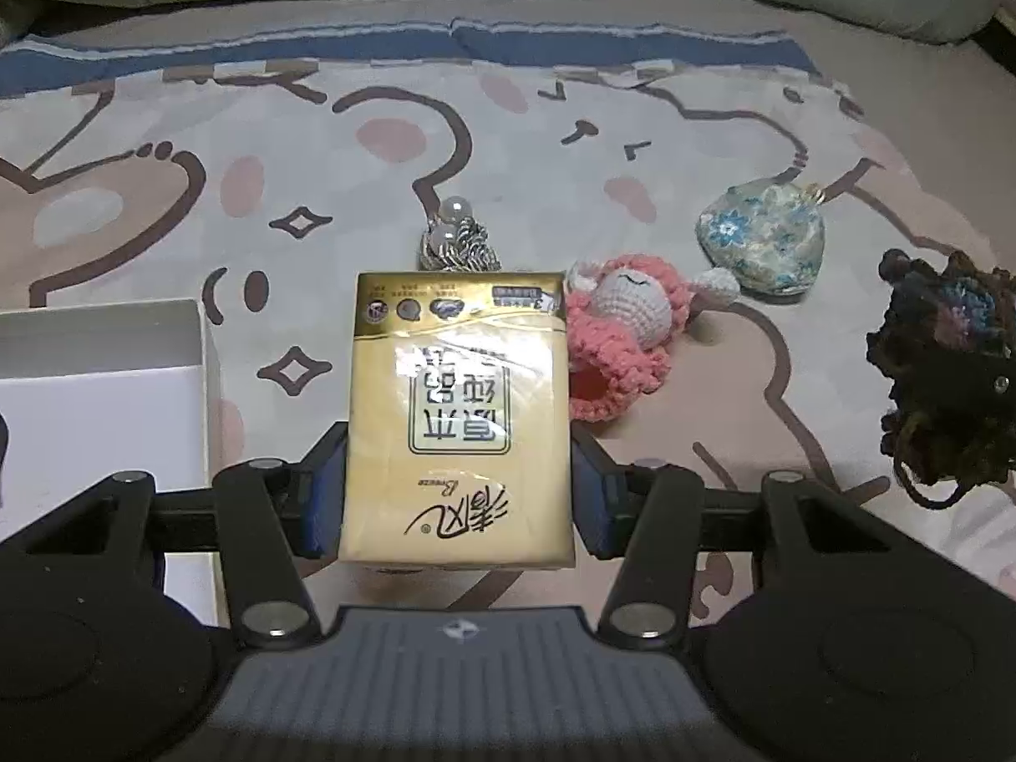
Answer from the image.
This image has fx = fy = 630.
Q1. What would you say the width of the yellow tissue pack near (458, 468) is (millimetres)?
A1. About 50 mm, judging by the image.

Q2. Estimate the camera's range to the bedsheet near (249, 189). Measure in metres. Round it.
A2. Estimated at 0.37 m.

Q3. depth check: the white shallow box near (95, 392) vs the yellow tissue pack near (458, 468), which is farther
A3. The white shallow box.

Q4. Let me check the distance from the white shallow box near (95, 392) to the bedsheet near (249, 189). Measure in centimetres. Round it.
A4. It's about 16 cm.

